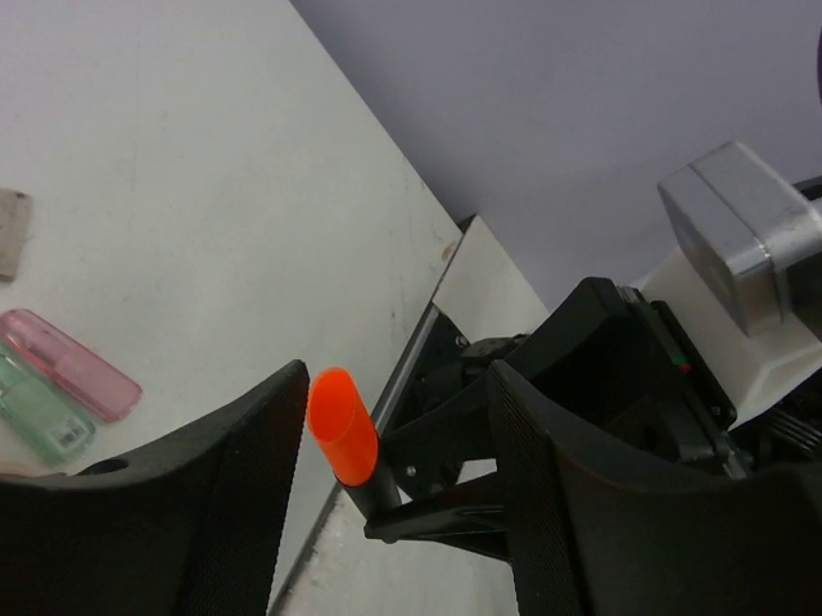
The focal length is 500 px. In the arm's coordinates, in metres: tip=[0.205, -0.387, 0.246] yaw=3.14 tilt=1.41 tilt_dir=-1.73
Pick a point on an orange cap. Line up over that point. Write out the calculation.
Orange cap: at (341, 426)
Going straight down, the gripper lands at: (355, 406)
Offset right in the picture ≈ -0.003 m
Offset up in the picture ≈ -0.006 m
Picture right, in the arm's axes = (cos(yaw), sin(yaw)) = (cos(3.14), sin(3.14)) = (-1.000, 0.002)
Picture up, in the arm's axes = (-sin(yaw), cos(yaw)) = (-0.002, -1.000)
Move = offset right × picture right + offset up × picture up = -0.003 × (-1.000, 0.002) + (-0.006) × (-0.002, -1.000) = (0.003, 0.006) m
New position = tip + move = (0.205, -0.387) + (0.003, 0.006) = (0.208, -0.381) m
Length of the move = √(0.003² + 0.006²) = 0.007 m
Already lined up (within 0.02 m)? 0.007 < 0.02, so yes
